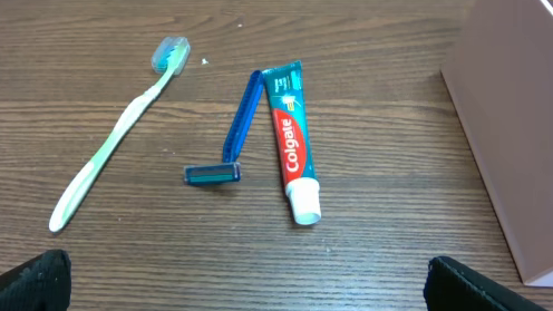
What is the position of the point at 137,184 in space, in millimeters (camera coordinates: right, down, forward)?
(-95, 20, 242)

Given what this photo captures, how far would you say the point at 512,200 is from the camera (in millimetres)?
225

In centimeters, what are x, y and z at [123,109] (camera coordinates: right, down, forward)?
(-12.3, -3.7, 28.2)

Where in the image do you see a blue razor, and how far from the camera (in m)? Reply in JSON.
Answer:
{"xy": [236, 133], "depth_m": 0.265}

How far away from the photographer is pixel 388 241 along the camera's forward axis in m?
0.227

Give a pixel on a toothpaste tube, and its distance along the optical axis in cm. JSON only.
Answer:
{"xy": [291, 139], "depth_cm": 25.0}

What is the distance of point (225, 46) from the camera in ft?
1.095

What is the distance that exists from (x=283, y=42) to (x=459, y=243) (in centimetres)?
22.0

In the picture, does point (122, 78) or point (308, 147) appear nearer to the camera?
point (308, 147)

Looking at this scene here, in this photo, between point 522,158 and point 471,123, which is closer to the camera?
point 522,158

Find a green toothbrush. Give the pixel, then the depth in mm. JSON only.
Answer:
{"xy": [113, 141], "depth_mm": 259}

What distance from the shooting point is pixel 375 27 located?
1.181ft

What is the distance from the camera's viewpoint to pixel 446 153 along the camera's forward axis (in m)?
0.270

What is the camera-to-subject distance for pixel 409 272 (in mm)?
217

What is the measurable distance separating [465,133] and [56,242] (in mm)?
294

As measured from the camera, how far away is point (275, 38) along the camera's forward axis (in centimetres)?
34.4

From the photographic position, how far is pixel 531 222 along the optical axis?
0.687 feet

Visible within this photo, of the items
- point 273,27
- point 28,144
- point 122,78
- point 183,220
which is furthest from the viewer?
point 273,27

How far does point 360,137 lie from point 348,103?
1.42 inches

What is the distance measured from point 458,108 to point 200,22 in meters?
0.248
